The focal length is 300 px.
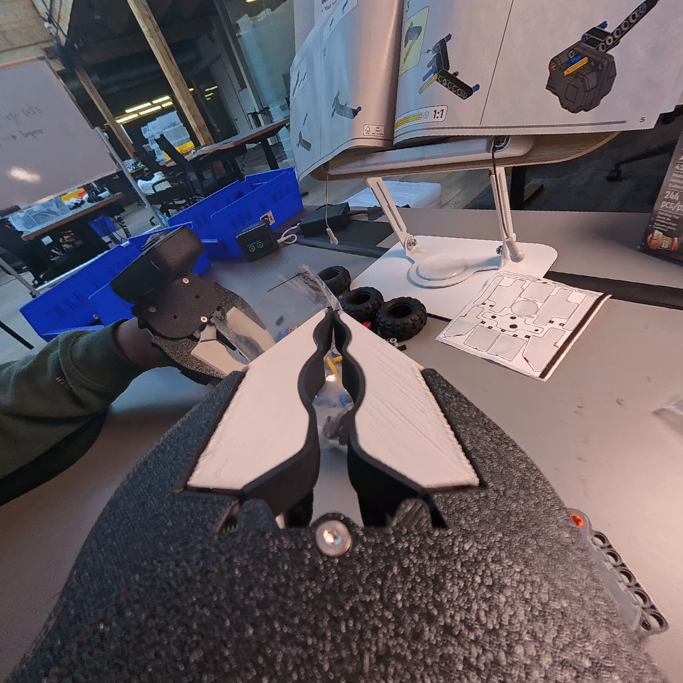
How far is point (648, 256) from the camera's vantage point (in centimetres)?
32.2

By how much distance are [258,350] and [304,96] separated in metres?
0.295

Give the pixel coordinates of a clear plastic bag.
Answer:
[311,289]

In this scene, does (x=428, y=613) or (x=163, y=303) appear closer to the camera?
(x=428, y=613)

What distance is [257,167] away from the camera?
4801mm

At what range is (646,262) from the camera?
0.317 metres

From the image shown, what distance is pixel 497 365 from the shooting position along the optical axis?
0.278 m

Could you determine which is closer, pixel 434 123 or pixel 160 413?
pixel 434 123

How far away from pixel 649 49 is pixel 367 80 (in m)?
0.190

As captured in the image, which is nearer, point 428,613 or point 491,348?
point 428,613

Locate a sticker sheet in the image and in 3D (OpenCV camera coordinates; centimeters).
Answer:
(519, 321), at (17.5, -2.0, 30.3)

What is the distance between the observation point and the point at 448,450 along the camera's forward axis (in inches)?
2.82

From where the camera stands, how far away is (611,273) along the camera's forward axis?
0.320 m

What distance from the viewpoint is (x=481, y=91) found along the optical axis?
21.3 centimetres

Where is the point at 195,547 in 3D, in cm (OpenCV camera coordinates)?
(-2.4, 3.4, 5.0)

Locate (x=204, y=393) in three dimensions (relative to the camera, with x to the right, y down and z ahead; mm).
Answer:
(-169, 64, 372)

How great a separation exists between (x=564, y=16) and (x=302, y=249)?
0.485 m

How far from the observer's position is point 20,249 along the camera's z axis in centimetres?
231.5

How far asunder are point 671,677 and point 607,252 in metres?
0.358
